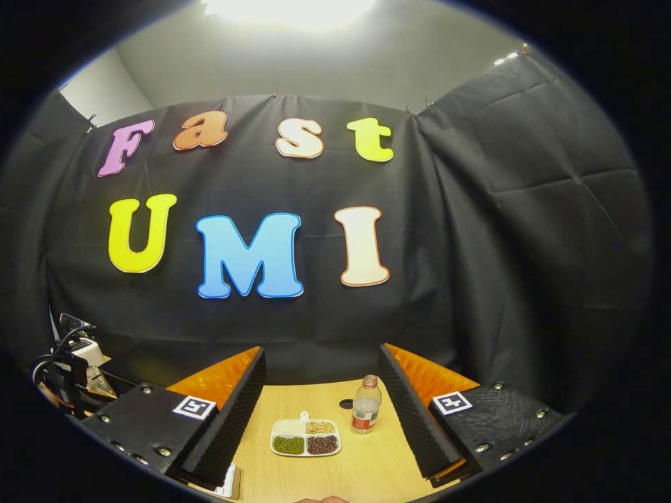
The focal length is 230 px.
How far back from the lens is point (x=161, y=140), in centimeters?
56.1 centimeters

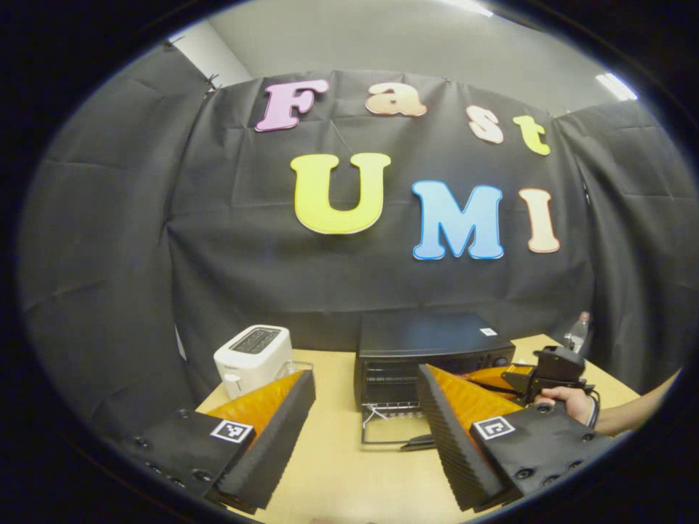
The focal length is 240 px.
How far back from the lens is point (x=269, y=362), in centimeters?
44.3 centimeters

